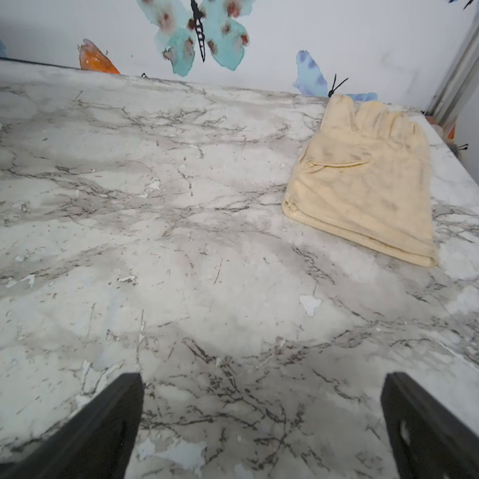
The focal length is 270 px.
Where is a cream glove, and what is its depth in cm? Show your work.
Location: (368, 182)
Opposite edges: (306, 146), (430, 193)
Size in pixels = √((430 - 306)² + (193 - 146)²) = 133 px
Actual size ≈ 13.1 cm
Distance = focal length · actual size / size in pixels = 270 · 13.1 / 133 = 26.6 cm
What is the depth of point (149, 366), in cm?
15.3
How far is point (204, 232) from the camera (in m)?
0.216
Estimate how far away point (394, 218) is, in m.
0.240
